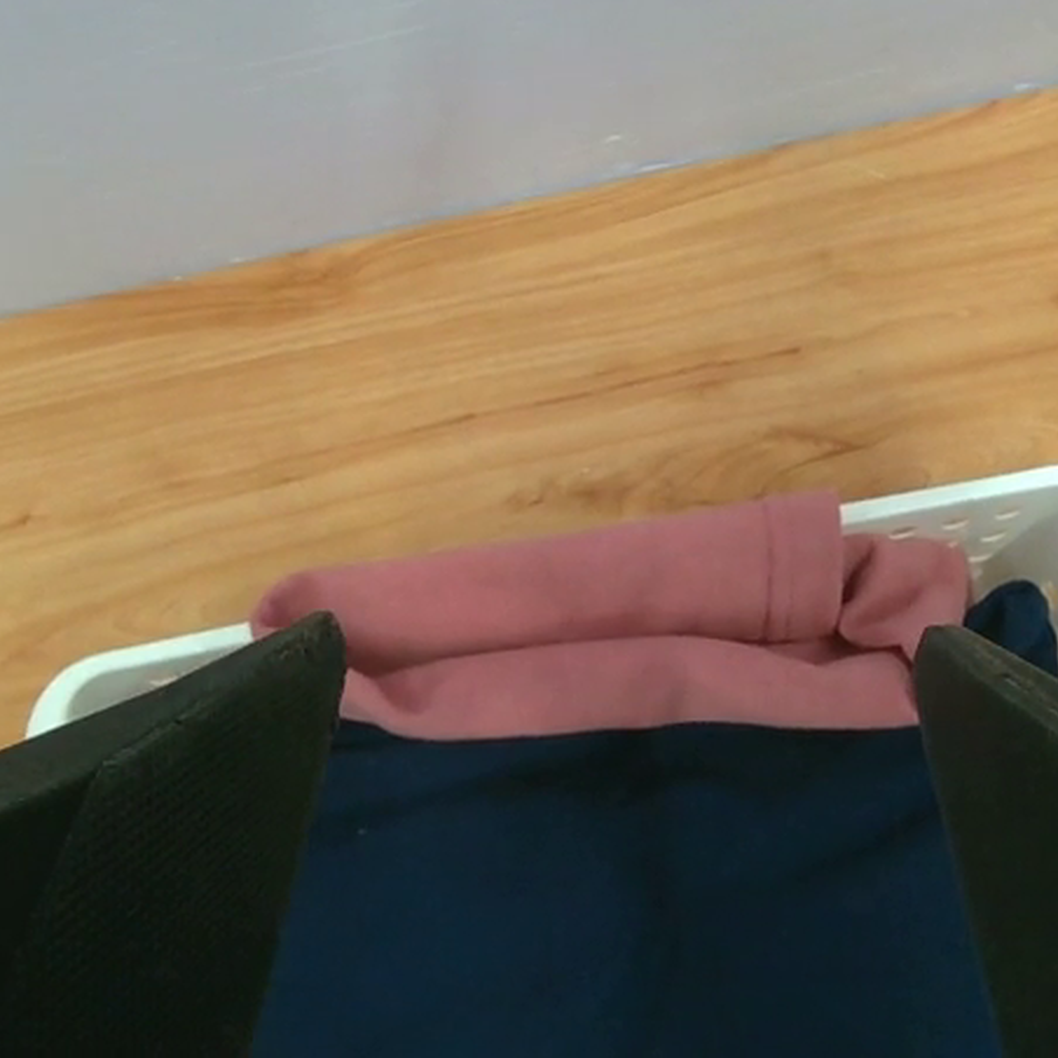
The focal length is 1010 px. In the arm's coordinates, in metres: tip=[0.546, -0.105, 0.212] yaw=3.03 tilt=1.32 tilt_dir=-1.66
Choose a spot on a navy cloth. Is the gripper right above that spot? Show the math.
Navy cloth: at (668, 892)
Going straight down, the gripper lands at: (666, 782)
Gap right in the picture ≈ 0.000 m
Gap up in the picture ≈ -0.026 m
Picture right, in the arm's axes = (cos(yaw), sin(yaw)) = (cos(3.03), sin(3.03)) = (-0.994, 0.111)
Picture up, in the arm's axes = (-sin(yaw), cos(yaw)) = (-0.111, -0.994)
Move = gap right × picture right + gap up × picture up = 0.000 × (-0.994, 0.111) + (-0.026) × (-0.111, -0.994) = (0.003, 0.026) m
Goal = tip + move = (0.546, -0.105) + (0.003, 0.026) = (0.549, -0.079) m
Length of the move = √(0.003² + 0.026²) = 0.026 m
Lined up (within 0.02 m)? 0.026 ≥ 0.02, so no
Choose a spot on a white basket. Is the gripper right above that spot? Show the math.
White basket: at (1045, 525)
Going straight down, the gripper lands at: (666, 782)
Gap right in the picture ≈ 0.105 m
Gap up in the picture ≈ 0.068 m
Picture right, in the arm's axes = (cos(yaw), sin(yaw)) = (cos(3.03), sin(3.03)) = (-0.994, 0.111)
Picture up, in the arm's axes = (-sin(yaw), cos(yaw)) = (-0.111, -0.994)
Move = gap right × picture right + gap up × picture up = 0.105 × (-0.994, 0.111) + 0.068 × (-0.111, -0.994) = (-0.112, -0.056) m
Goal = tip + move = (0.546, -0.105) + (-0.112, -0.056) = (0.434, -0.161) m
Length of the move = √((-0.112)² + (-0.056)²) = 0.125 m
Lined up (within 0.02 m)? 0.125 ≥ 0.02, so no
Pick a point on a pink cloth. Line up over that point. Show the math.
Pink cloth: at (729, 614)
Going straight down, the gripper lands at: (666, 782)
Gap right in the picture ≈ 0.017 m
Gap up in the picture ≈ 0.039 m
Picture right, in the arm's axes = (cos(yaw), sin(yaw)) = (cos(3.03), sin(3.03)) = (-0.994, 0.111)
Picture up, in the arm's axes = (-sin(yaw), cos(yaw)) = (-0.111, -0.994)
Move = gap right × picture right + gap up × picture up = 0.017 × (-0.994, 0.111) + 0.039 × (-0.111, -0.994) = (-0.021, -0.037) m
Goal = tip + move = (0.546, -0.105) + (-0.021, -0.037) = (0.525, -0.142) m
Length of the move = √((-0.021)² + (-0.037)²) = 0.043 m
Already lined up (within 0.02 m)? 0.043 ≥ 0.02, so no
